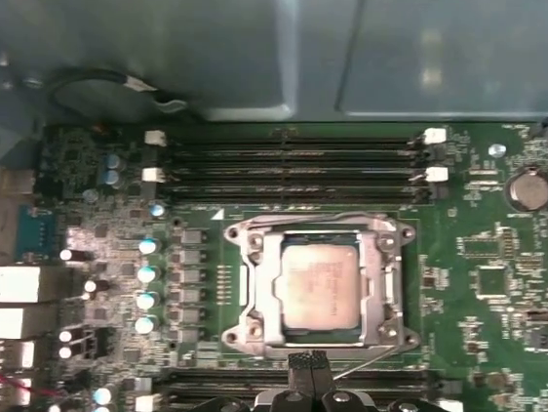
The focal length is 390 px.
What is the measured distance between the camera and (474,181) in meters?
0.210

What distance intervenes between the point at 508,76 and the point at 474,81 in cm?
1.4

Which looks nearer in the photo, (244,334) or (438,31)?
(438,31)

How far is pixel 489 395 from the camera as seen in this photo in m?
0.193

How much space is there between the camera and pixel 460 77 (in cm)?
17.0

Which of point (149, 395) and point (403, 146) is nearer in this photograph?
point (149, 395)

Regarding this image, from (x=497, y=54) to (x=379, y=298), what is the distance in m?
0.122

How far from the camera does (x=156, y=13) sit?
0.135 m

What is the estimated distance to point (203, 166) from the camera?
21.7cm

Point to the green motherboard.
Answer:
(501, 262)

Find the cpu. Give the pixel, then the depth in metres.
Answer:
[319,286], 0.198 metres

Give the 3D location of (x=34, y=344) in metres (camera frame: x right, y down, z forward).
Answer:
(-0.122, 0.070, 0.196)

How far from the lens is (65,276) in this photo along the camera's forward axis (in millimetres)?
209

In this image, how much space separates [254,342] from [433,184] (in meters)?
0.123

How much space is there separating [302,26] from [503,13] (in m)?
0.067

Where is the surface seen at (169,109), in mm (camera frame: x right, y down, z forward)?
(-55, -51, 207)

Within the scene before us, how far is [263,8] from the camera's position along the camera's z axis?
13.1 centimetres

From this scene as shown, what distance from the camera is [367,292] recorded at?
0.198 metres

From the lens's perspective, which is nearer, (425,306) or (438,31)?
(438,31)
